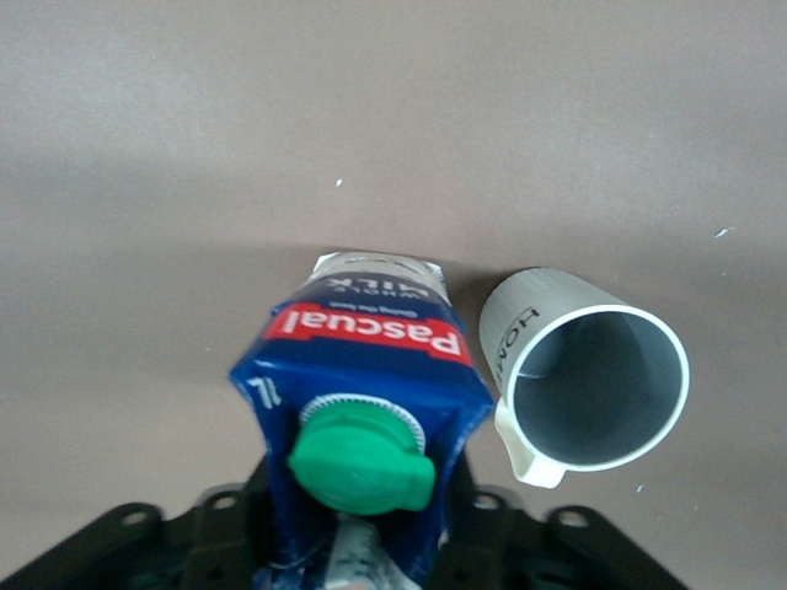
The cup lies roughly 17.5cm from the fingertips.
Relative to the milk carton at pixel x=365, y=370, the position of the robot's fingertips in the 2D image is lower.
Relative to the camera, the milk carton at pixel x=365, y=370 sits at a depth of 11.8cm.
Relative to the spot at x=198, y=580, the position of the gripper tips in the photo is higher.
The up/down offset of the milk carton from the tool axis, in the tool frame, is 4.9cm up.
